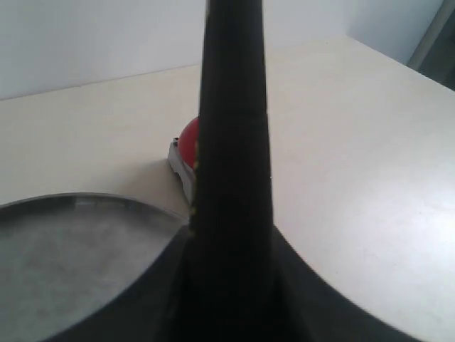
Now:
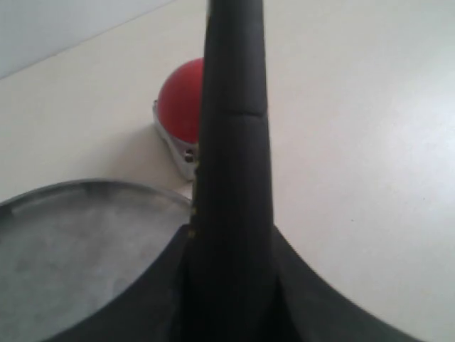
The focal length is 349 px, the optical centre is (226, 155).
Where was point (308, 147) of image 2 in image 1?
[302, 201]
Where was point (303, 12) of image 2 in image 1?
[298, 95]
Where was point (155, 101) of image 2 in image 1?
[175, 139]
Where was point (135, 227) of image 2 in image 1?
[143, 243]
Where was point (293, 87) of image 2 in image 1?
[289, 150]
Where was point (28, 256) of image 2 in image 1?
[36, 254]
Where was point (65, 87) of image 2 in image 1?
[86, 114]
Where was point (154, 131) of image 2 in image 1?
[167, 165]
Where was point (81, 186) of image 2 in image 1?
[95, 199]
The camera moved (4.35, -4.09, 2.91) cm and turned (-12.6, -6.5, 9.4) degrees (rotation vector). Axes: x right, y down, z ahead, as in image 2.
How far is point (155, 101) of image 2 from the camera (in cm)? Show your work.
Match in image 1: (175, 139)
Lens distortion: small
With the camera's turn undone = (175, 139) rotated by (12.6, 6.5, -9.4) degrees = (206, 67)
Parallax in x = 206 - 155 = 51 px
Pixels from centre = 206 - 226 = -20 px
Depth = (focal length * move right - pixels from centre * move ahead) / parallax = (349 * 4.35 - (-20) * 2.91) / 51 = (1518.15 - (-58.2)) / 51 = 1576.35 / 51 = 30.9 cm
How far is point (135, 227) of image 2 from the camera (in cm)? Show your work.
Match in image 1: (143, 243)
Lens distortion: small
With the camera's turn undone = (143, 243) rotated by (12.6, 6.5, -9.4) degrees = (194, 172)
Parallax in x = 194 - 135 = 59 px
Pixels from centre = 194 - 226 = -32 px
Depth = (focal length * move right - pixels from centre * move ahead) / parallax = (349 * 4.35 - (-32) * 2.91) / 59 = (1518.15 - (-93.12)) / 59 = 1611.27 / 59 = 27.3 cm
